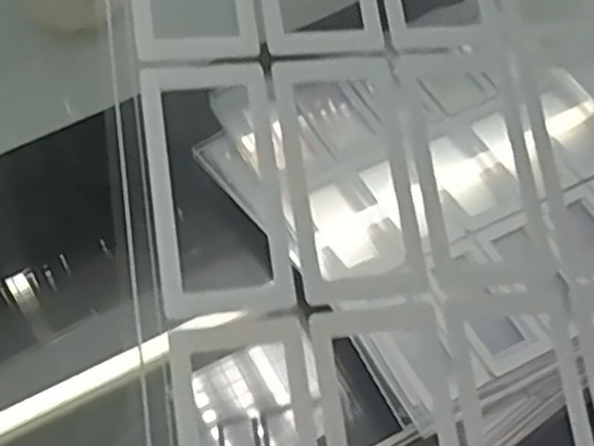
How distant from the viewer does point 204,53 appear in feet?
0.82

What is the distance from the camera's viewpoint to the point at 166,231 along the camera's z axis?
22.8 cm

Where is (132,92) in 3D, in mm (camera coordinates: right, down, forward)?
(-52, -41, 239)

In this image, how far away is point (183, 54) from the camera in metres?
0.25

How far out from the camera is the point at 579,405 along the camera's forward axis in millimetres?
243

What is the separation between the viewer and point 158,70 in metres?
0.24

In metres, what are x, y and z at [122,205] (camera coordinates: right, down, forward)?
(-0.053, -0.005, 0.229)

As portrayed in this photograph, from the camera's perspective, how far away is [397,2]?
268 millimetres

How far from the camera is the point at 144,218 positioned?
0.749ft

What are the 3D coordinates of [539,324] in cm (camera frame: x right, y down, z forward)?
(7.7, 3.3, 25.2)

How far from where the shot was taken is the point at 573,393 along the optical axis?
244 millimetres

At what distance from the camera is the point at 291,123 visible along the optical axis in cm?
25.0
